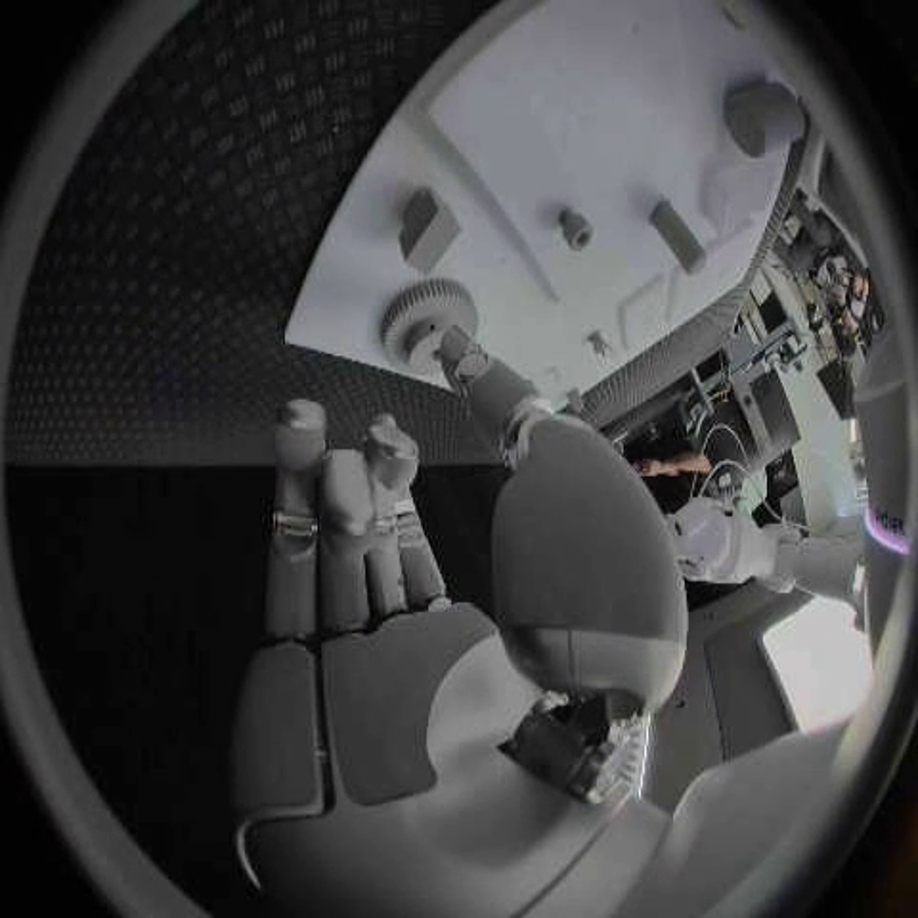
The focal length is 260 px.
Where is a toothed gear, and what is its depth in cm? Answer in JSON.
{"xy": [415, 324], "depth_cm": 13.4}
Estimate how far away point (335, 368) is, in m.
0.163
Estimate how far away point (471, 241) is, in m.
0.113
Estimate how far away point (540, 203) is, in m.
0.092
